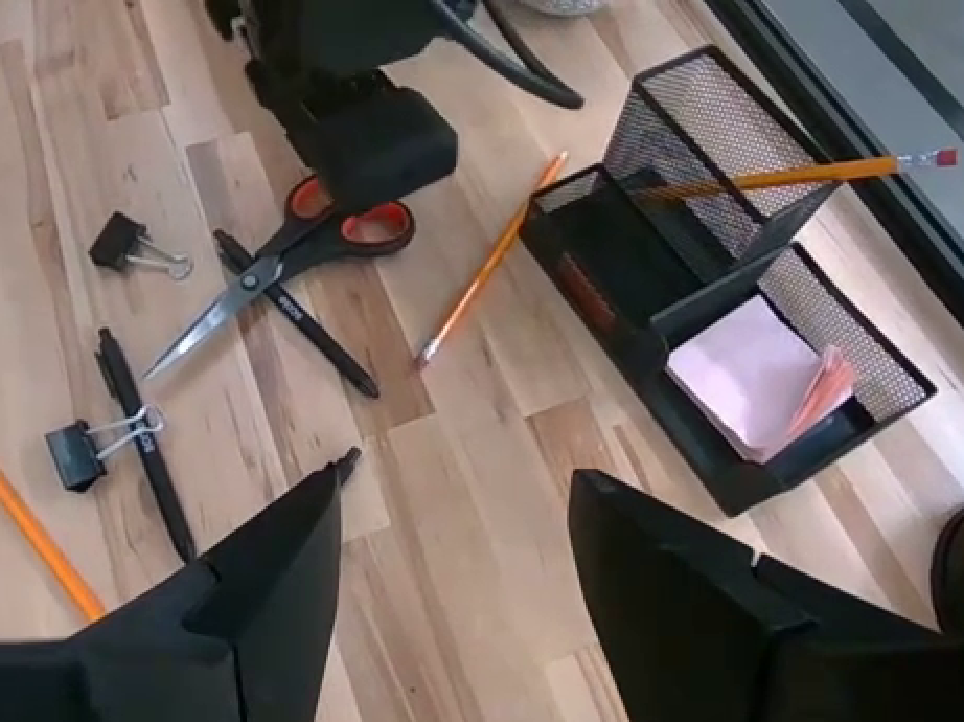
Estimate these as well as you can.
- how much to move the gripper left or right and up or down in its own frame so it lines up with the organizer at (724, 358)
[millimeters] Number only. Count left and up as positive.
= (-163, -63)
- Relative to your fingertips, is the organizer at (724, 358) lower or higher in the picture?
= higher
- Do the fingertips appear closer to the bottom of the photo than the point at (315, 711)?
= no
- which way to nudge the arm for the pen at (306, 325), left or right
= left
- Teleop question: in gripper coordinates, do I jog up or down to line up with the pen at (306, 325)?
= down
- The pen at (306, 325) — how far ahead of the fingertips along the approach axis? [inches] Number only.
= 10.6
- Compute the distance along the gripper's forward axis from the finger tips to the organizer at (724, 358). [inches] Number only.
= 9.9
